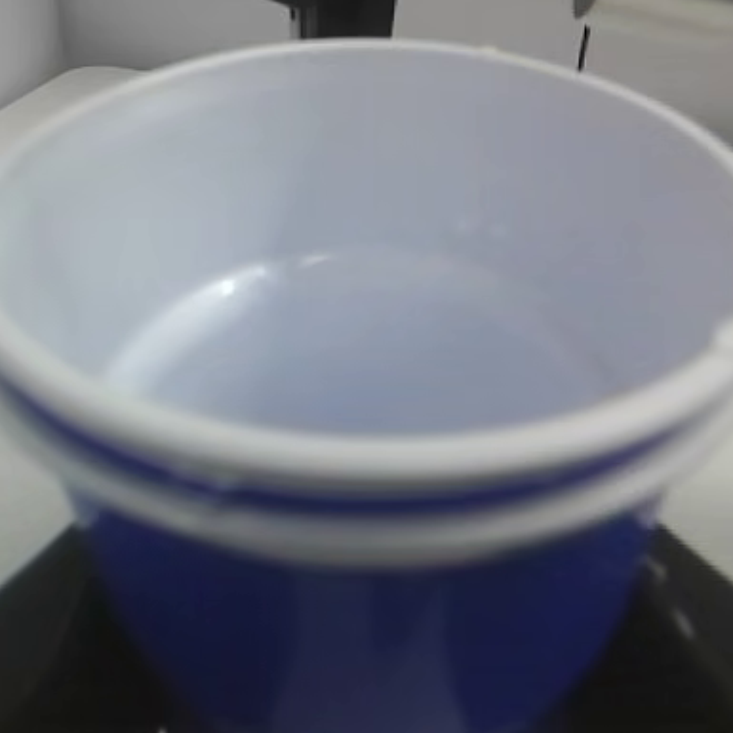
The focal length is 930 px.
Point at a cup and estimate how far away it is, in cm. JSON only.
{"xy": [366, 334], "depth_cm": 12.1}
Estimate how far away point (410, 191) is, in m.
0.12
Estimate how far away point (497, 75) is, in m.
0.11
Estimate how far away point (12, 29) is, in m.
0.61
